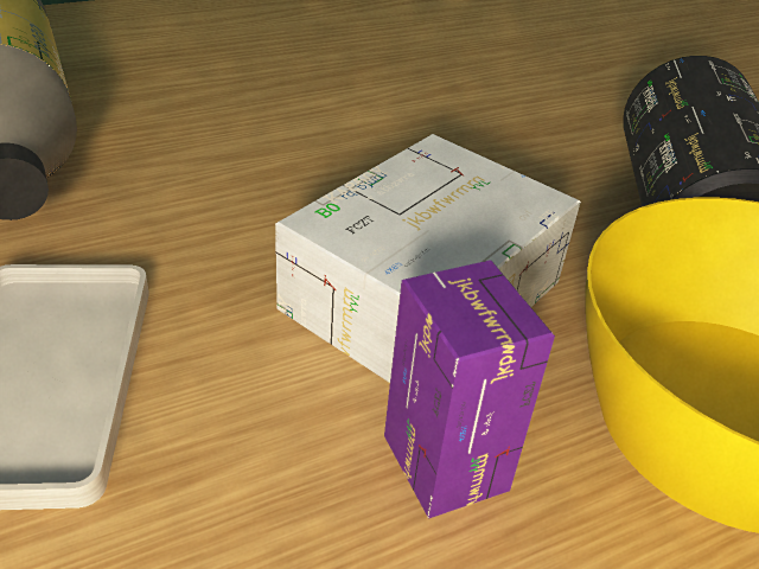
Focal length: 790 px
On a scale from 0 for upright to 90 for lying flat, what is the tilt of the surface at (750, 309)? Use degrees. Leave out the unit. 22
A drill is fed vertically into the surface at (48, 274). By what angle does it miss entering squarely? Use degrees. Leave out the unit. 89
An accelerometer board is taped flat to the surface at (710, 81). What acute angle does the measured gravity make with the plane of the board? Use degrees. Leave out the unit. 84
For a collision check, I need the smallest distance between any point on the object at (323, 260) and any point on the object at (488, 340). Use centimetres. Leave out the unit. 0.8
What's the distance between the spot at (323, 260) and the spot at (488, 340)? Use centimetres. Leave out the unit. 9.5
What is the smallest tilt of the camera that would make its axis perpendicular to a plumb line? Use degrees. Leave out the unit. 40
